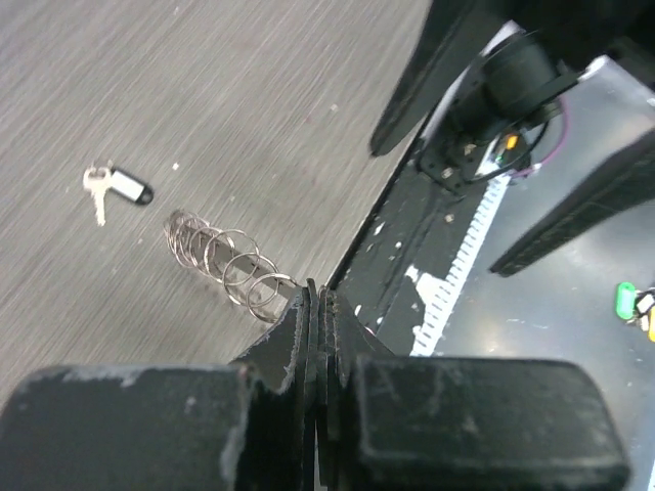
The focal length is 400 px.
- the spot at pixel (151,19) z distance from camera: 40.8 cm
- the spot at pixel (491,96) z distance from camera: 41.5 cm
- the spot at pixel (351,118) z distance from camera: 45.7 cm
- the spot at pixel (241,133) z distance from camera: 41.5 cm
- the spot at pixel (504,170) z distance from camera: 49.8 cm
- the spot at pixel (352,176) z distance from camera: 44.4 cm
